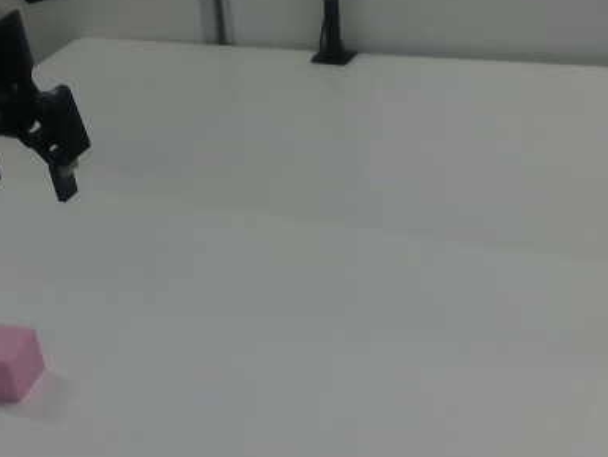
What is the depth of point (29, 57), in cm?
79.1
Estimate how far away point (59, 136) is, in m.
0.79
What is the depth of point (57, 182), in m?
0.82
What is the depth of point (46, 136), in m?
0.81
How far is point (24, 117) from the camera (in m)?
0.80
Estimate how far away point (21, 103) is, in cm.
78.8
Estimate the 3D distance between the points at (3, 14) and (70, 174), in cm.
14.3
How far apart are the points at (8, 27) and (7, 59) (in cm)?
2.5
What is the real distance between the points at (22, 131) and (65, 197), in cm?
7.1
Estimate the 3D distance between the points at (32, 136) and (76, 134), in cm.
3.7
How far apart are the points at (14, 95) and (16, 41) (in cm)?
4.4
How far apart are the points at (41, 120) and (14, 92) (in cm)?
4.4
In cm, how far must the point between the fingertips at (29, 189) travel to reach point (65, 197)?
5.0
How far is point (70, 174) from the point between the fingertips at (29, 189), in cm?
6.2
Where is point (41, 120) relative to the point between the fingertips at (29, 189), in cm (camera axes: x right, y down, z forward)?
1.8, -5.7, -4.4
